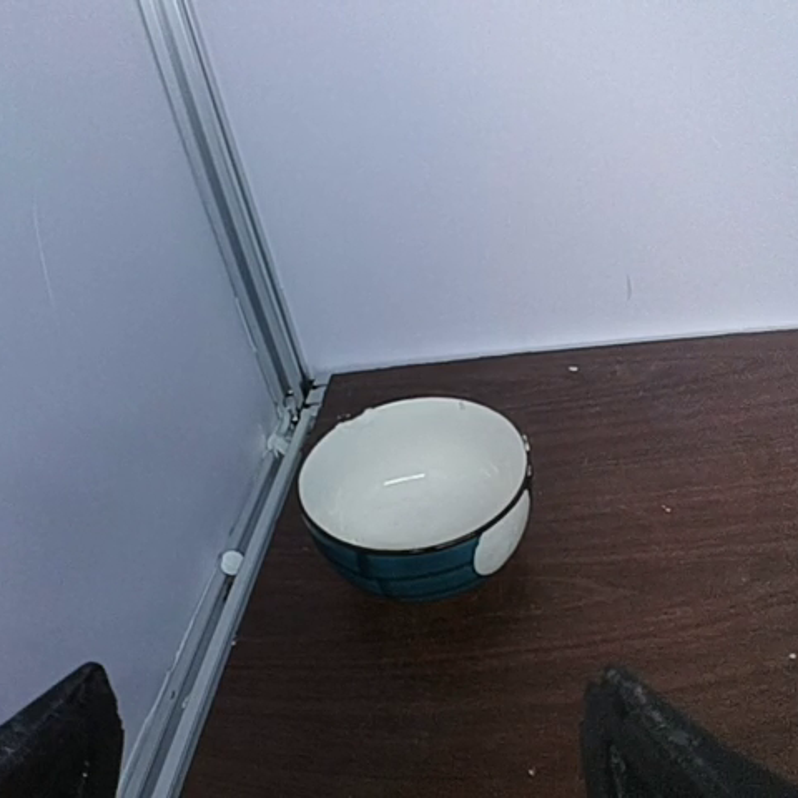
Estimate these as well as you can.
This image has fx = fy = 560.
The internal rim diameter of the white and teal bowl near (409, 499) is 10.6cm.
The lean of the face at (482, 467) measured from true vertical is 33 degrees.
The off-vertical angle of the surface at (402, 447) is 29 degrees.
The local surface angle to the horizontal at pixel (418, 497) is 25 degrees.
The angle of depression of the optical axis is 32 degrees.
